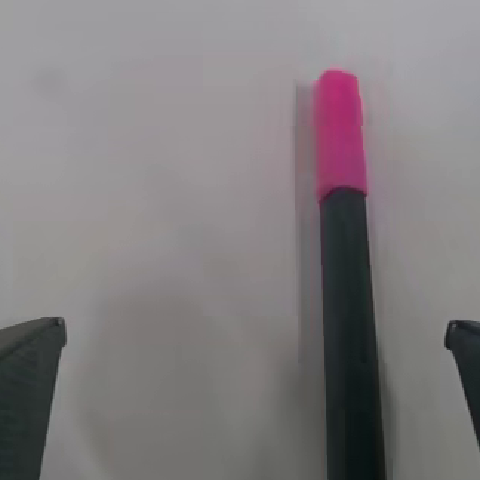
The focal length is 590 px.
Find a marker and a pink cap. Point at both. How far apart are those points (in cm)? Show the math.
Marker: at (353, 396), depth ≈ 11.3 cm
Pink cap: at (337, 134), depth ≈ 13.4 cm
Offset in the image plane ≈ 5.7 cm
Depth offset = 13.4 − 11.3 = 2.1 cm
Total distance = √(offset in the image plane² + depth offset²) = √(5.7² + 2.1²) = 6.1 cm
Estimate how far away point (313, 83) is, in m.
0.147
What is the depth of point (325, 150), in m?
0.134
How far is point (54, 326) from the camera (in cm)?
9.5
